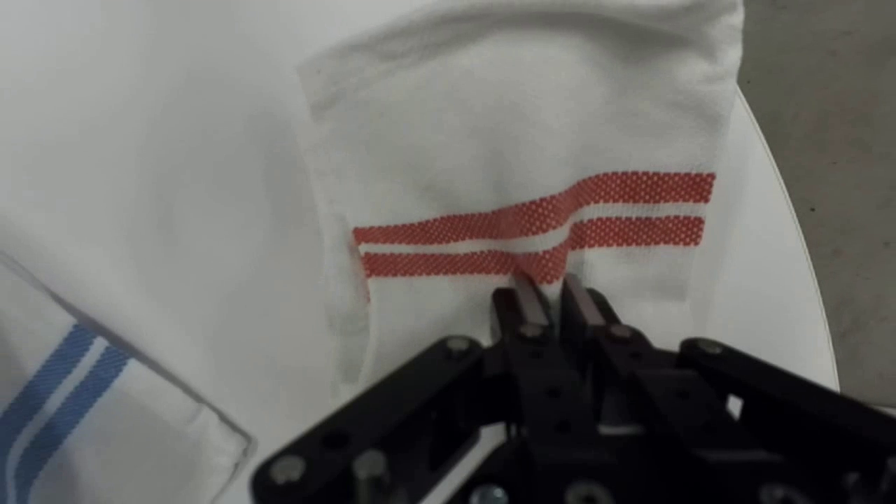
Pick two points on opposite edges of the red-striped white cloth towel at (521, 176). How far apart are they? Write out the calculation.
Actual span ≈ 14.0 cm
Endpoints: (317, 203), (717, 152)
Apparent span = √((717 - 317)² + (203 - 152)²) = 403 px
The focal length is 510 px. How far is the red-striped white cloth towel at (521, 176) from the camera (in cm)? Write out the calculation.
Distance from the camera = focal length × actual span / apparent span = 510 × 14.0 / 403 = 17.7 cm
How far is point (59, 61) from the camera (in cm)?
19.9
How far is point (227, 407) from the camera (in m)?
0.23
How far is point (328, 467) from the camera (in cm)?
8.6
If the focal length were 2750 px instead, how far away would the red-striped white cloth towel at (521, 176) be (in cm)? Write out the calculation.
Distance from the camera = focal length × actual span / apparent span = 2750 × 14.0 / 403 = 95.5 cm
